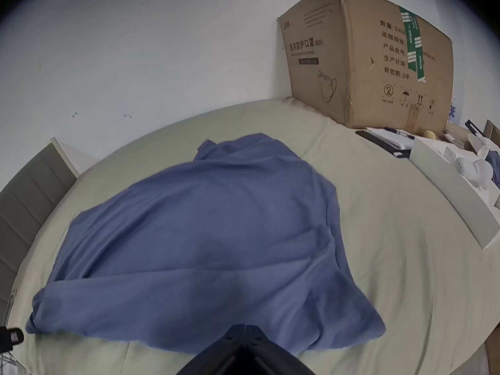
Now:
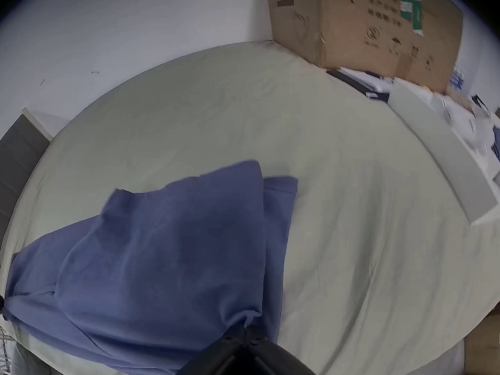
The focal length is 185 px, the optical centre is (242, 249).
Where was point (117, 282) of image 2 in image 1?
hidden
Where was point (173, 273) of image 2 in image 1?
[302, 324]
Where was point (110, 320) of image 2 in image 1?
out of view
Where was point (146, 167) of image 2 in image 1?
[235, 223]
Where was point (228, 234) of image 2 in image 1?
[343, 287]
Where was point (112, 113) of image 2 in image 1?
[160, 161]
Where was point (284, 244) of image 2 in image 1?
[379, 291]
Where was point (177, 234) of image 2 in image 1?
[300, 290]
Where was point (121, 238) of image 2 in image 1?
[233, 293]
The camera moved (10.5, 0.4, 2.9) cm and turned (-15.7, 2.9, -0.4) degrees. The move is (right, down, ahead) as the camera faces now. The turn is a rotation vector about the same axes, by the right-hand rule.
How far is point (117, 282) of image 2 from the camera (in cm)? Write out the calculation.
Match in image 1: hidden, so can't triangulate
Depth: about 15.3 cm
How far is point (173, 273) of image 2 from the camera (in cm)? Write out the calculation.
Match in image 1: (302, 324)
Lens distortion: too large to triangulate
Depth: about 14.7 cm
